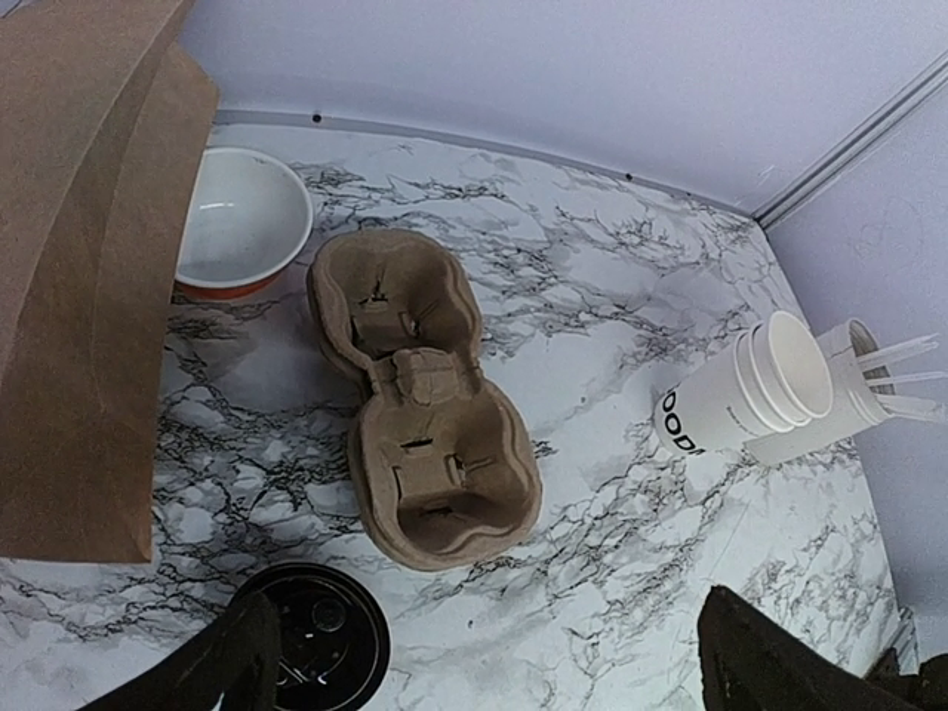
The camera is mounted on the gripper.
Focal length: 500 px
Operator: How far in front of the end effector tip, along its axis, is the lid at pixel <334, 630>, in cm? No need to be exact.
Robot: 10 centimeters.
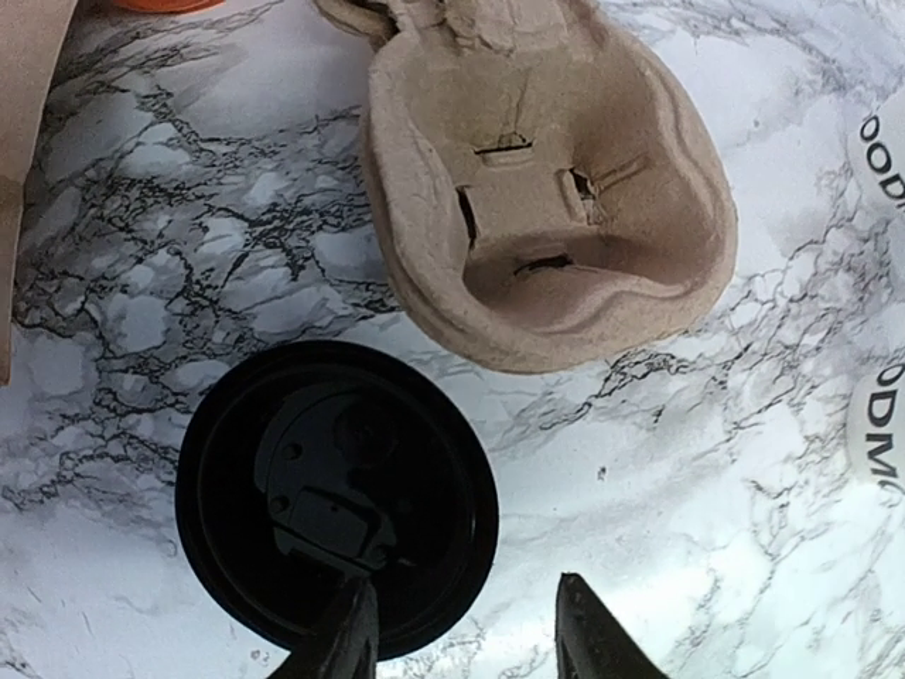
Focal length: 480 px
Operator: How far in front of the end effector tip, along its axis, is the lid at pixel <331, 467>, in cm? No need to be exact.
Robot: 5 centimeters.
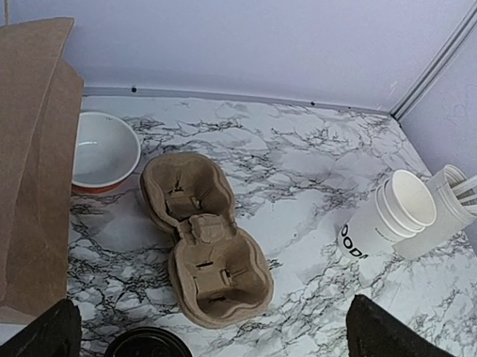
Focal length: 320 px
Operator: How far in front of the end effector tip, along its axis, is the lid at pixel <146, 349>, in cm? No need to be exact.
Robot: 10 centimeters.
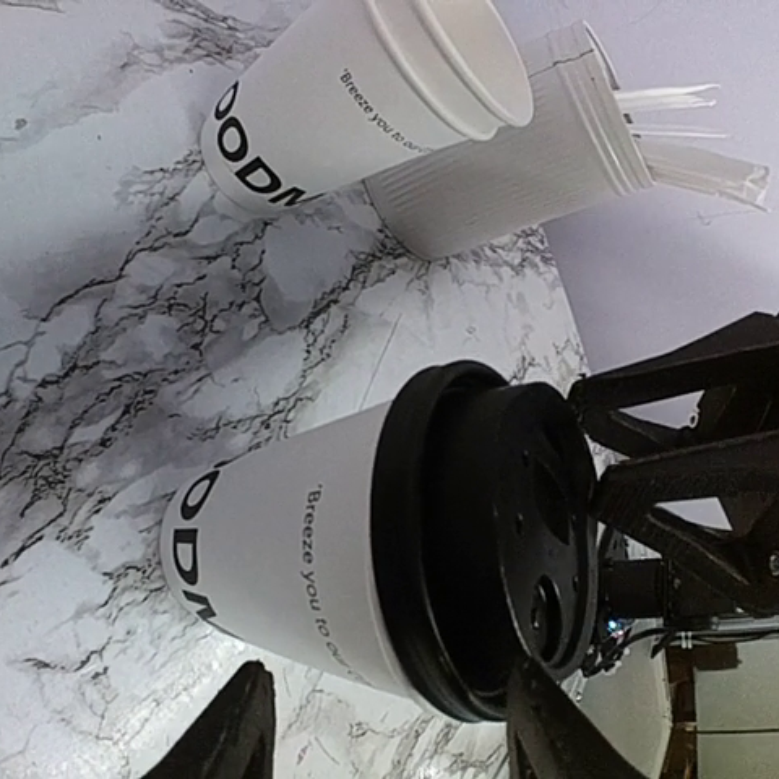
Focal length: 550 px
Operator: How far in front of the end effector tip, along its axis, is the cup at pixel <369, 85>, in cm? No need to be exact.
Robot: 13 centimeters.
